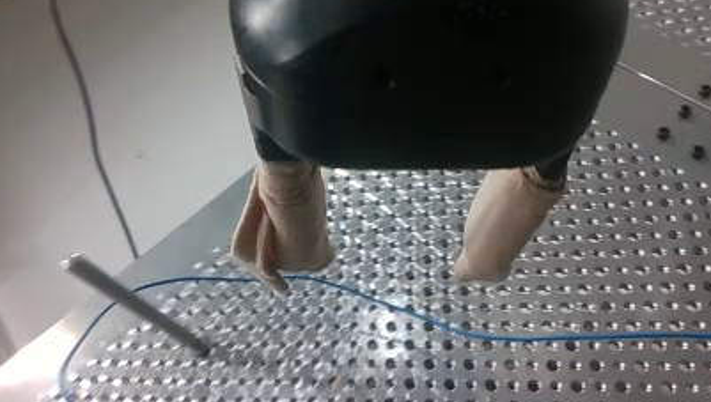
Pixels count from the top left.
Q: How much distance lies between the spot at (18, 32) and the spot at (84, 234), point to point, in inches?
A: 41.6 inches
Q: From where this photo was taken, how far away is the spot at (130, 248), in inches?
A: 54.8 inches
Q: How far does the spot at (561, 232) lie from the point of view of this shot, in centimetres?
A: 42.5 centimetres
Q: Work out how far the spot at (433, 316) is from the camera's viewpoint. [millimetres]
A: 409 millimetres
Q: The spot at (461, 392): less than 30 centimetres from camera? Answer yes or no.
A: no
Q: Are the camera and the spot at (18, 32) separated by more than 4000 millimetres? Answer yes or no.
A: no
